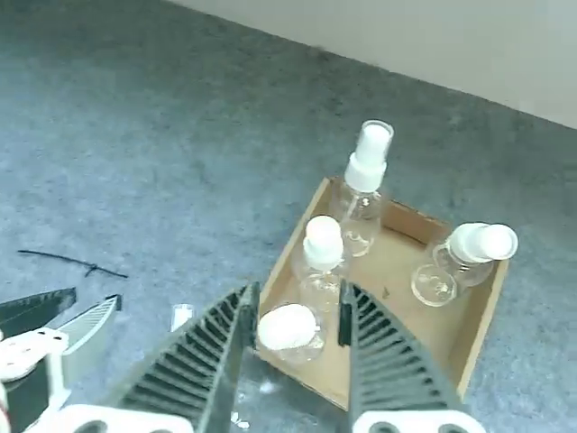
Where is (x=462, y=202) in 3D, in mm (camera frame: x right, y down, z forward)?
(146, -13, 364)

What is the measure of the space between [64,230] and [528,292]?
41.0 centimetres

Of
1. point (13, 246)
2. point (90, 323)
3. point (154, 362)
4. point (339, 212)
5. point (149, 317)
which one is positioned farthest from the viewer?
point (13, 246)

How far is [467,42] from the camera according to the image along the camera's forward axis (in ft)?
1.178

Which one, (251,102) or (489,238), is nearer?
(489,238)

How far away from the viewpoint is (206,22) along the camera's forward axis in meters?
0.468

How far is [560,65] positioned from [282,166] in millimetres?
251

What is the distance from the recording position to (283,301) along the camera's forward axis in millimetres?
338

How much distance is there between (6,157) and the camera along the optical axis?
41.6 cm

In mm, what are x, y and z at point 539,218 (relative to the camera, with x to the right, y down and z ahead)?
(209, 2, 354)

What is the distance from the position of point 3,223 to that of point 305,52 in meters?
0.346

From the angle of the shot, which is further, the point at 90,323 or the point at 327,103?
the point at 327,103

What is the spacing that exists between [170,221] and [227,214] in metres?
0.053

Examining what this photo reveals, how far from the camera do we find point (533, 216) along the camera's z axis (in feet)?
1.165

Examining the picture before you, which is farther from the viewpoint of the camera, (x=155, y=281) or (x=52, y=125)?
(x=52, y=125)

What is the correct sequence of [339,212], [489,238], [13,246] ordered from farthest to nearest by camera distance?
[13,246]
[339,212]
[489,238]

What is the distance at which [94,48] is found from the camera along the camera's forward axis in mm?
465

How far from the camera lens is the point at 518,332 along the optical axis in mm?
319

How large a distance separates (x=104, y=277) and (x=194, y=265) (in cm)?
8.0

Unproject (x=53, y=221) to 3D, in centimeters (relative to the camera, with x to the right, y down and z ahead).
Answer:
(-23.0, 0.4, 38.3)

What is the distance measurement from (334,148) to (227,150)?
105 millimetres

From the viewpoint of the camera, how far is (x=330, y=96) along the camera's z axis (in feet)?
1.371

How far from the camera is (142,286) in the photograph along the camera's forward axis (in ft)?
1.157
